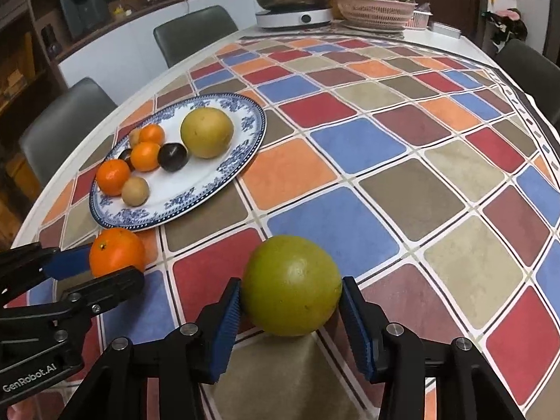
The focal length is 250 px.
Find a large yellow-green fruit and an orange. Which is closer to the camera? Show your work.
Large yellow-green fruit: at (291, 283), depth ≈ 9.1 cm
Orange: at (112, 174), depth ≈ 19.0 cm
Depths: 9.1 < 19.0
Closer: large yellow-green fruit
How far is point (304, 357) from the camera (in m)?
0.116
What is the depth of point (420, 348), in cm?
6.3
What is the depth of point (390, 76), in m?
0.300
